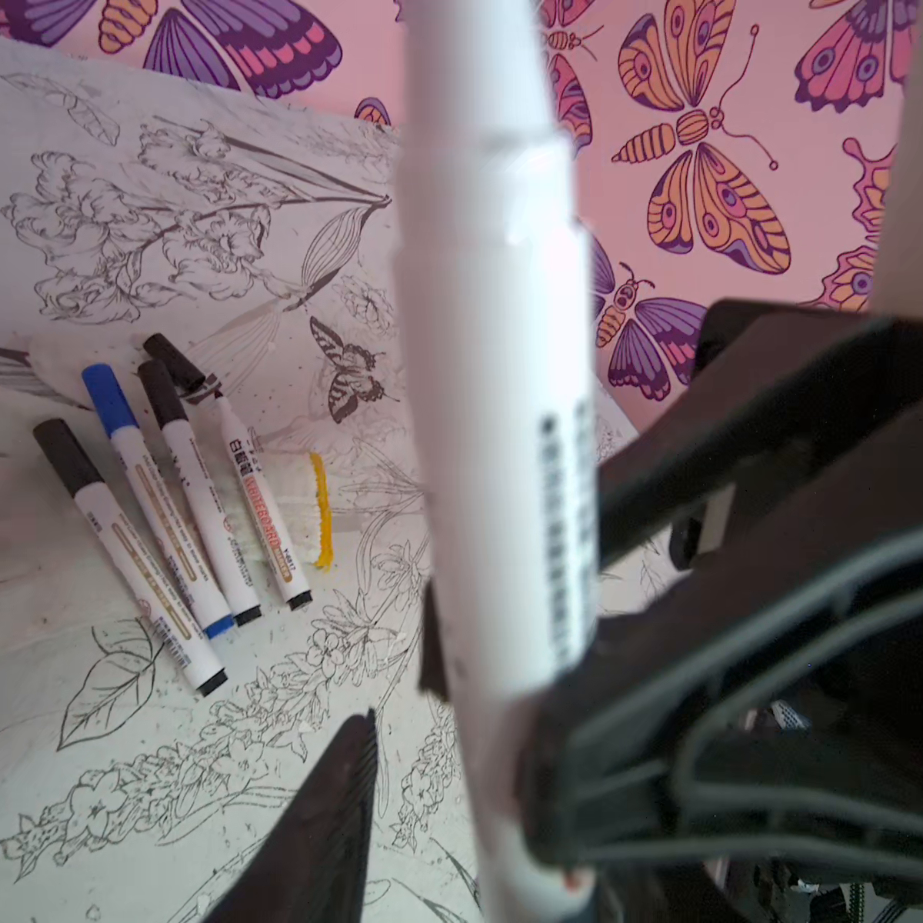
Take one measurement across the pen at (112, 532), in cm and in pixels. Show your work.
Real span ≈ 13.7 cm
Edges: (42, 423), (214, 689)
Apparent span = √((214 − 42)² + (689 − 423)²) = 317 px
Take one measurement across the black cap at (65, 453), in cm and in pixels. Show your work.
Real span ≈ 3.4 cm
Edges: (44, 421), (86, 485)
Apparent span = √((86 − 44)² + (485 − 421)²) = 77 px
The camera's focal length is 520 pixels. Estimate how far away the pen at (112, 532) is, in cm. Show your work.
Depth = focal length × real span / apparent span = 520 × 13.7 / 317 = 22.5 cm
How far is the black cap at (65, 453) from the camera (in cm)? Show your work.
Depth = focal length × real span / apparent span = 520 × 3.4 / 77 = 23.0 cm
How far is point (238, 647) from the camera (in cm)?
25.6
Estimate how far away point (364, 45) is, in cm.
55.0
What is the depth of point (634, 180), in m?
0.620
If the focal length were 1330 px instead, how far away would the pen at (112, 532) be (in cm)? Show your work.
Depth = focal length × real span / apparent span = 1330 × 13.7 / 317 = 57.5 cm
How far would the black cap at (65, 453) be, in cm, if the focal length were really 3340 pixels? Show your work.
Depth = focal length × real span / apparent span = 3340 × 3.4 / 77 = 147.5 cm
